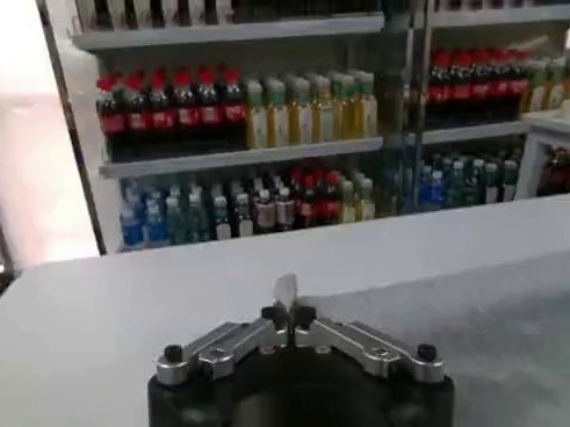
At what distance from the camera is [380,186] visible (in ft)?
4.471

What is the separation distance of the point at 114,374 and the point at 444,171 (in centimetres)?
136.8

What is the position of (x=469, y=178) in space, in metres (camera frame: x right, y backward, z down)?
(0.665, -1.418, -0.127)

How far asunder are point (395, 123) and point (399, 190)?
215 mm

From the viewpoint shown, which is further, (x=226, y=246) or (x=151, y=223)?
(x=151, y=223)

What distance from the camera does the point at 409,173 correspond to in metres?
1.238

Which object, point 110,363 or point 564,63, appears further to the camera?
point 564,63

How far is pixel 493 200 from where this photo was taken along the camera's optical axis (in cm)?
145.7

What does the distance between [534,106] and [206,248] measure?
4.633 feet

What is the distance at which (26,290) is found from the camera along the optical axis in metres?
0.385

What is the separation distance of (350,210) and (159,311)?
1.051 m

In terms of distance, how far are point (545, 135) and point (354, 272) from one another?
1054mm

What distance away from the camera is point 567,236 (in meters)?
0.455

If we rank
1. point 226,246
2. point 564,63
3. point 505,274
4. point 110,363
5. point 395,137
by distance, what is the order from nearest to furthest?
point 110,363 < point 505,274 < point 226,246 < point 395,137 < point 564,63

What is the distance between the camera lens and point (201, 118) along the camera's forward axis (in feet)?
3.737

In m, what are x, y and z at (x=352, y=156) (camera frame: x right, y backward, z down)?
(0.252, -1.465, -0.216)

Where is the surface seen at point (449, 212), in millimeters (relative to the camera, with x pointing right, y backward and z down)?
(222, -529, -1)

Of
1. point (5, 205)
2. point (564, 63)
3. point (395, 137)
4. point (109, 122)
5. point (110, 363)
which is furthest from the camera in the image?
point (5, 205)

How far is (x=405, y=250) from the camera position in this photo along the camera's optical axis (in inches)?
17.29

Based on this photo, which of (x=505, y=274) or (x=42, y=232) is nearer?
(x=505, y=274)

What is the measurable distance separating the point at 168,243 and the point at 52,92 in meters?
0.910

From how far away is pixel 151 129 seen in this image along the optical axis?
3.659 feet

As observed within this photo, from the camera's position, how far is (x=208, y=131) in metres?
1.170
